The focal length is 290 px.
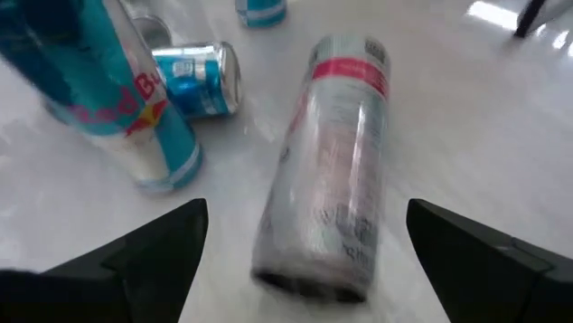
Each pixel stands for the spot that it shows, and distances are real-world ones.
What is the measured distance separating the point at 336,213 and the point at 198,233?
0.055 meters

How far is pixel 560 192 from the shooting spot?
6.77 inches

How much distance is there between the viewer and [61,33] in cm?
10.3

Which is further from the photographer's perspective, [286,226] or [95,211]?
[95,211]

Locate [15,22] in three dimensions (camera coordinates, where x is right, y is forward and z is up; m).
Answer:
(-0.090, 0.096, 0.046)

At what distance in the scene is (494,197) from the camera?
0.174 meters

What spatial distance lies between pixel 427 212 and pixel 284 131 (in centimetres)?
13.6

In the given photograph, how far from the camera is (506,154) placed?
190mm

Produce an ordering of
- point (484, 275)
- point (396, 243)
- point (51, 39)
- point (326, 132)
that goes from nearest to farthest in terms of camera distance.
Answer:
point (484, 275) → point (51, 39) → point (326, 132) → point (396, 243)

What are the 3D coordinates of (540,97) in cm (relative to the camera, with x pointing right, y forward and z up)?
(18.4, 21.2, 4.7)

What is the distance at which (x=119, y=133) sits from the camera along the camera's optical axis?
144mm

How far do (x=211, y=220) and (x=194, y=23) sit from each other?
9.11 inches

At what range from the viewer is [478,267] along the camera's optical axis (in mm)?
77

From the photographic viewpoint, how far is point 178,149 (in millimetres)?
178

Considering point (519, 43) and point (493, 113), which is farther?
point (519, 43)

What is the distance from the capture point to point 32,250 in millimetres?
186

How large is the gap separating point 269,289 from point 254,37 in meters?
0.232

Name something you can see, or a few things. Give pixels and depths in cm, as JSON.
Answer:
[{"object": "red-marked can", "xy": [335, 206], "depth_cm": 12.0}]
